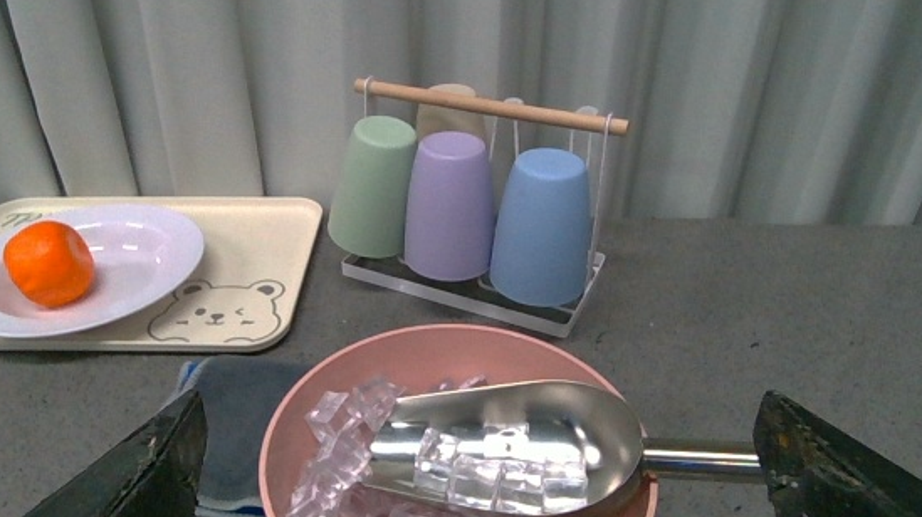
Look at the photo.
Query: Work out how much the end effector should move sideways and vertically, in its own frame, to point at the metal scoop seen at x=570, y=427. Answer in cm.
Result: It's 7.4 cm to the right and 18.2 cm down in the gripper's frame.
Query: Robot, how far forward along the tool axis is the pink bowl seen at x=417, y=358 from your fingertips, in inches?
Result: Still 10.3 in.
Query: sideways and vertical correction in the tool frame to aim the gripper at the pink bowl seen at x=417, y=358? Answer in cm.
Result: The sideways and vertical offset from the gripper's axis to the pink bowl seen at x=417, y=358 is 0.6 cm to the left and 20.0 cm down.
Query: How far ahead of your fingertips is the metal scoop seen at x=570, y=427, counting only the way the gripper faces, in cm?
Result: Roughly 18.3 cm ahead of the tips.
